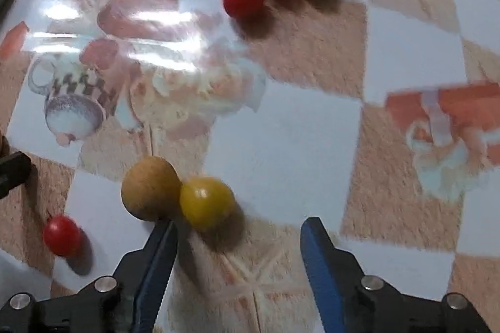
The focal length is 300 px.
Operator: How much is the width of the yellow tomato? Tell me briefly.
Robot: 2.1 cm or so.
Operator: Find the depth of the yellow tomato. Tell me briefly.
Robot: Maybe 11.4 cm.
